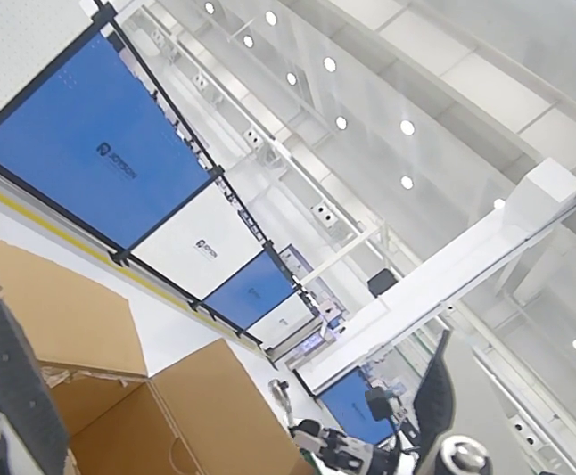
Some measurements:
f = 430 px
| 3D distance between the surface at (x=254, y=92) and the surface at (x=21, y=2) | 6.4 m |
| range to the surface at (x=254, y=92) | 8.2 m |
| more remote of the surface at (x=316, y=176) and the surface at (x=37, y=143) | the surface at (x=316, y=176) |
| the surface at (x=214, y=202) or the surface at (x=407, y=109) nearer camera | the surface at (x=214, y=202) |
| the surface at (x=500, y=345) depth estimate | 7.1 m |
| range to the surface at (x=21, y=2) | 2.0 m |
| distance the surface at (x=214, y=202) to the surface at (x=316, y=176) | 4.4 m |
